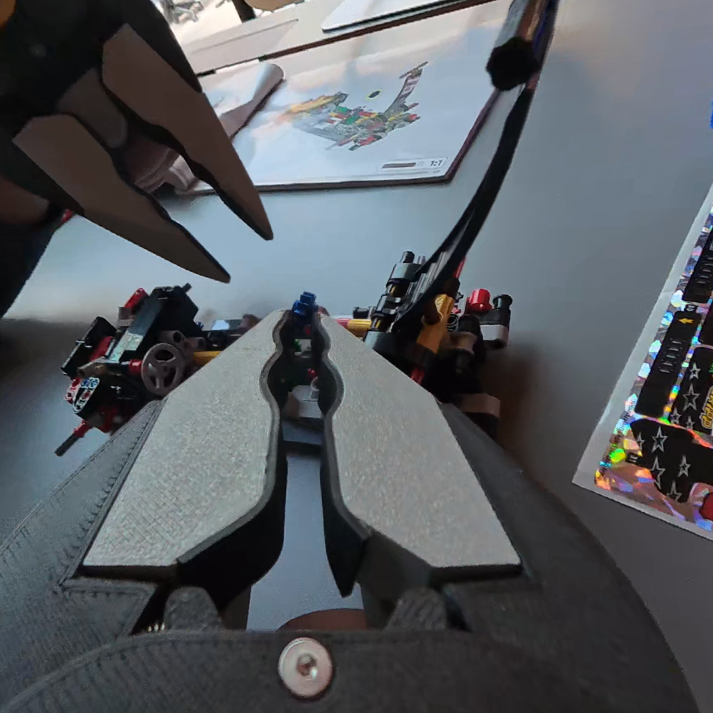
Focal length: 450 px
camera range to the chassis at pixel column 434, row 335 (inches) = 5.9
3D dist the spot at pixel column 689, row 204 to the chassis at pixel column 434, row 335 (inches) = 5.7
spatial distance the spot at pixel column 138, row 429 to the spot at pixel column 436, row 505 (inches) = 2.2
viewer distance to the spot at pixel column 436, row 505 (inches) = 3.0
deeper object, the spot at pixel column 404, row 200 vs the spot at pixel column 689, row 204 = spot at pixel column 404, row 200
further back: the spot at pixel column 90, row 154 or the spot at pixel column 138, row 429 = spot at pixel column 90, row 154
